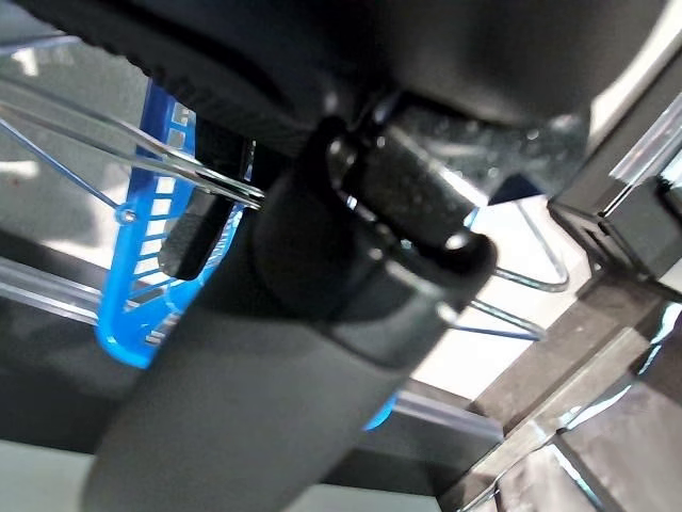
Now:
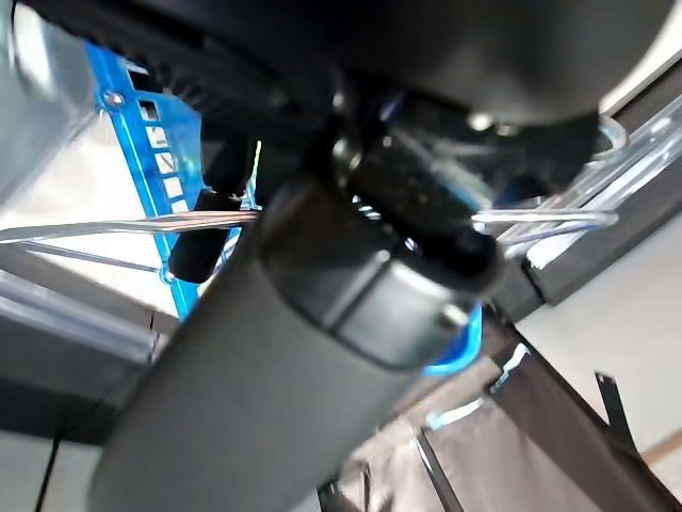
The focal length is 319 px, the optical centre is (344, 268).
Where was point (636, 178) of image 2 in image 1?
out of view
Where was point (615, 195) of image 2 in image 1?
out of view
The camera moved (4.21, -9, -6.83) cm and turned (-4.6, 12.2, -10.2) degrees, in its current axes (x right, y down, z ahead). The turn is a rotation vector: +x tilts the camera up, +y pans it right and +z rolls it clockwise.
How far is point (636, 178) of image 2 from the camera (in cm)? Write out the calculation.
In image 1: out of view, so can't triangulate
Estimated depth ≈ 65.8 cm
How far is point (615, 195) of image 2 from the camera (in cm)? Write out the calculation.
In image 1: out of view, so can't triangulate
Estimated depth ≈ 66.7 cm
